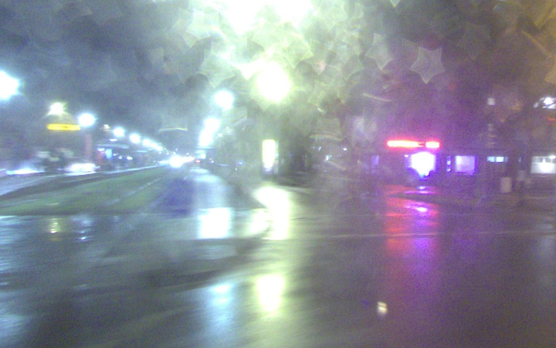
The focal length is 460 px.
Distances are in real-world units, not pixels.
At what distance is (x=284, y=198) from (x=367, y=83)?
127 feet

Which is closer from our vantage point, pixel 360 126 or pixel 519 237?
pixel 519 237

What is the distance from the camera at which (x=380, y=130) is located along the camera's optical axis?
50192mm

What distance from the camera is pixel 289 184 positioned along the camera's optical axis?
115ft

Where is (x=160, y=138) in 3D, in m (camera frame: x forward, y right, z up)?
(6.57, -1.60, 0.48)

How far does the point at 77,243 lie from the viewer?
8.67 metres

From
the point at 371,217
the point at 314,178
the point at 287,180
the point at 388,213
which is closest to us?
the point at 371,217

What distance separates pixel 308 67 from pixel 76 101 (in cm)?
3726

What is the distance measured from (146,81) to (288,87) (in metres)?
52.4

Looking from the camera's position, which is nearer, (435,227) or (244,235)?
(244,235)

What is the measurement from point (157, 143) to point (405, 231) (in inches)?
239

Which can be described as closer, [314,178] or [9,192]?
[9,192]

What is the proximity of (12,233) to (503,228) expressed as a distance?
10800 millimetres

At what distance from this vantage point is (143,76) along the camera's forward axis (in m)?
6.41

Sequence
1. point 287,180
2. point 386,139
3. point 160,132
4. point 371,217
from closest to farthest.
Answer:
point 160,132 < point 371,217 < point 287,180 < point 386,139

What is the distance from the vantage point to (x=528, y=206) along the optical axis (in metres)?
16.0

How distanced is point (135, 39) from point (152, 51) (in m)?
0.26

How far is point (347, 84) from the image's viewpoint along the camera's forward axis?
176ft

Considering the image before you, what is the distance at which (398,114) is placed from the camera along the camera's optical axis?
149 feet

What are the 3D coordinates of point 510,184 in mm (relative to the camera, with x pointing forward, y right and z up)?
(29395, 15711, -691)

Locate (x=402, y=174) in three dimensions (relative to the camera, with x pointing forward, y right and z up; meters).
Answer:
(39.57, 11.01, 0.01)

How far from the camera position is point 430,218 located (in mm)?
12970

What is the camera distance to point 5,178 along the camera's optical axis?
2431 cm
